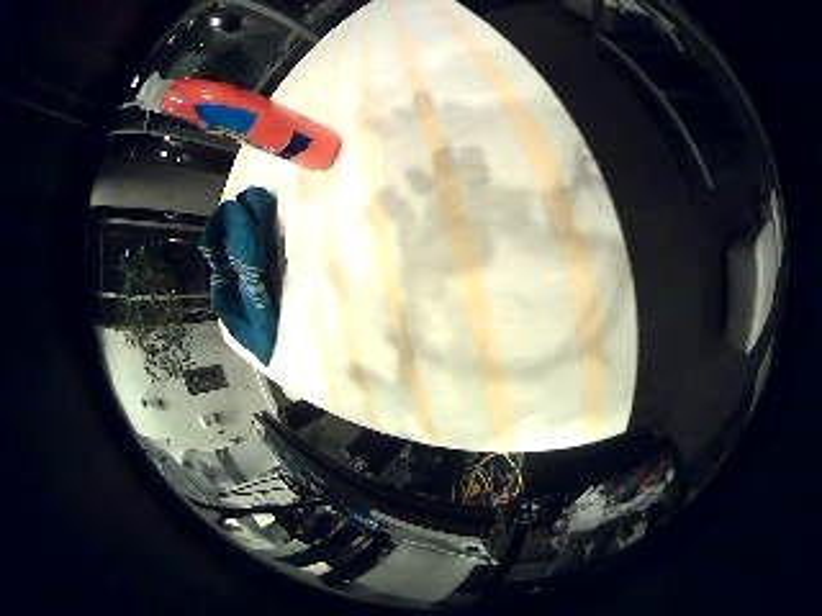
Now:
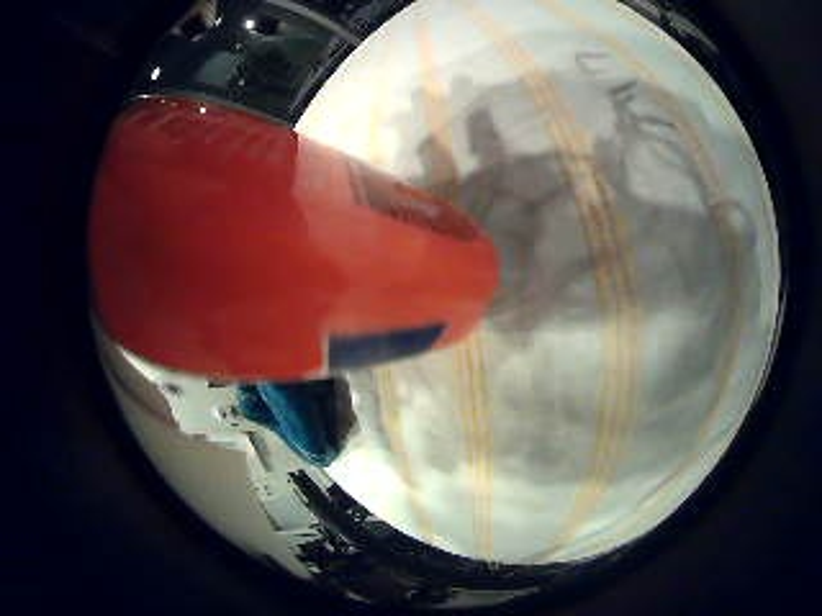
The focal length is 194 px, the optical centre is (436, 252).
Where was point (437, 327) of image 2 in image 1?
[307, 145]
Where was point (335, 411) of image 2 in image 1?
[277, 269]
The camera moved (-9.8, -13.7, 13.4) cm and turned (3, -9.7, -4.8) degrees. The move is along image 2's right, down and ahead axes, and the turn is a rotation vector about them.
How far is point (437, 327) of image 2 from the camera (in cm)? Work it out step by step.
Same point in image 1: (307, 145)
Lens distortion: too large to triangulate
Depth by eye ≈ 5.7 cm
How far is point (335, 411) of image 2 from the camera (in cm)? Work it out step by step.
Same point in image 1: (277, 269)
Lens distortion: too large to triangulate
Depth by eye ≈ 14.3 cm
